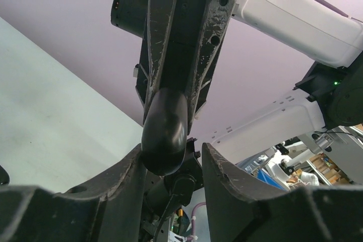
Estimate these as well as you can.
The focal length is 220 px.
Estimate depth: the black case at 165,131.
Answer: 11.7cm or so.
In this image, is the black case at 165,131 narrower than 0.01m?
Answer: no
